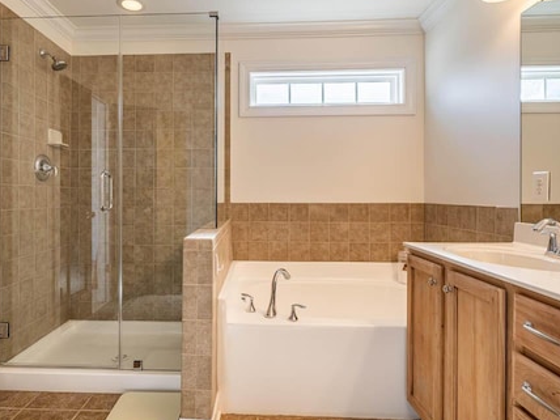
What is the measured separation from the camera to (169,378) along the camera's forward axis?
6.97ft

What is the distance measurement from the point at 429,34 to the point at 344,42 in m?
0.61

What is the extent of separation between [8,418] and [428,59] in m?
3.49

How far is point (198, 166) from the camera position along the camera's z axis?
2.58 m

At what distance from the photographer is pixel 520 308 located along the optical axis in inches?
44.5

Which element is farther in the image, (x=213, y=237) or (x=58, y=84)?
(x=58, y=84)

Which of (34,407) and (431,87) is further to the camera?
(431,87)

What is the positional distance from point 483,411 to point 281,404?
997mm

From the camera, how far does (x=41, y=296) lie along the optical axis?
90.9 inches

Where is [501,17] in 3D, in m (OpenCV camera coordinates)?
(1.13, -1.00, 1.99)

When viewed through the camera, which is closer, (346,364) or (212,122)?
(346,364)

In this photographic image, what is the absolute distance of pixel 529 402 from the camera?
1.11 metres

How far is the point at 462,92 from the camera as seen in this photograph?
2.38 m

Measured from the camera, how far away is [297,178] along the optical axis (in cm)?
287

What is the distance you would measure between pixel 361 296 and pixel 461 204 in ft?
2.94

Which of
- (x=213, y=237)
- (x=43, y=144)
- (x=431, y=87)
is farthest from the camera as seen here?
(x=431, y=87)

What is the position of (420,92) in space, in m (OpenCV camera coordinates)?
(1.06, -0.91, 2.89)

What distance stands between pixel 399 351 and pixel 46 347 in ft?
7.11

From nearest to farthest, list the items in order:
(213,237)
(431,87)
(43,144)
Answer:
(213,237), (43,144), (431,87)

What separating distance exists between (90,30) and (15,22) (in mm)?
522

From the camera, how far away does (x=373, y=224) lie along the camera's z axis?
292 centimetres

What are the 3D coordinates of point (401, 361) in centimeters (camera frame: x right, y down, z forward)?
(60, 77, 197)

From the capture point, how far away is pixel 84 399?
6.54ft
